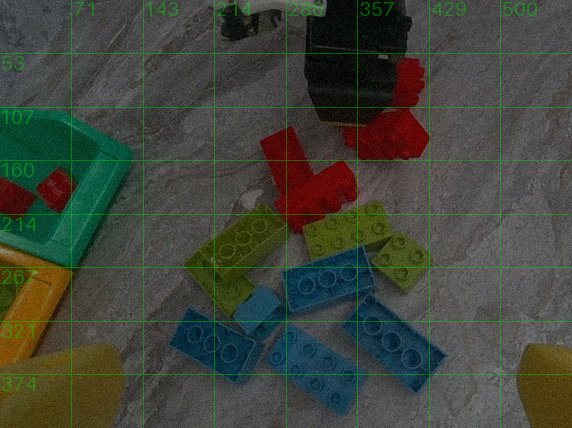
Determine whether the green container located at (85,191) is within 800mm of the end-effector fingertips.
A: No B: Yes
B

